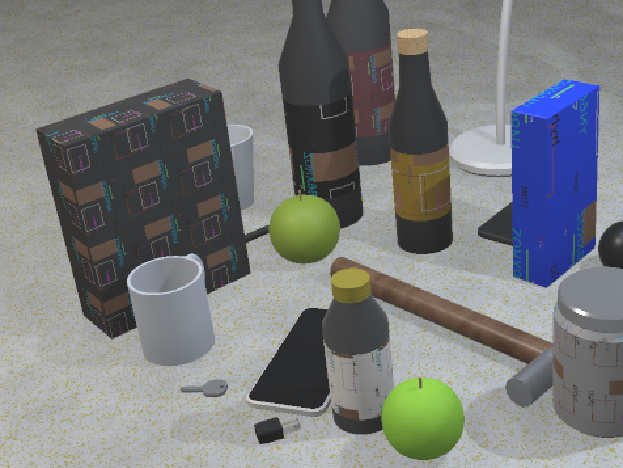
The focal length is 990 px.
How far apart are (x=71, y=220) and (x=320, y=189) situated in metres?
0.284

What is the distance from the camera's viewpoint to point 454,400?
2.447ft

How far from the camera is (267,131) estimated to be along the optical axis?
1.384 metres

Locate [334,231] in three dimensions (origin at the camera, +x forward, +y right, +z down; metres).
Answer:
(1.022, 0.024, -0.003)

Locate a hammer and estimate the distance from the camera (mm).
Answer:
(471, 329), 878 mm

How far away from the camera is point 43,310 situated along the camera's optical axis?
40.33 inches

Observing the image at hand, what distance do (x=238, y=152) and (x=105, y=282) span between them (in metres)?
0.267

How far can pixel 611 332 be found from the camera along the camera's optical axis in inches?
27.99

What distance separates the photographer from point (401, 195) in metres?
1.018

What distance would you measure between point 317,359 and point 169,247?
0.640ft

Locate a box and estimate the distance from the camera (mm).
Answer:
(144, 193), 930 mm

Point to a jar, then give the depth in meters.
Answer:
(605, 351), 0.716 meters

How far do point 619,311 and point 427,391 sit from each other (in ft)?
0.504

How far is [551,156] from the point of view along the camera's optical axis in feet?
2.932

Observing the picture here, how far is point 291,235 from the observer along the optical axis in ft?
3.309

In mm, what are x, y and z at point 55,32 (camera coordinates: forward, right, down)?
(1953, -503, -397)

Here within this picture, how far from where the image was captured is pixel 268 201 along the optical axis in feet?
3.905
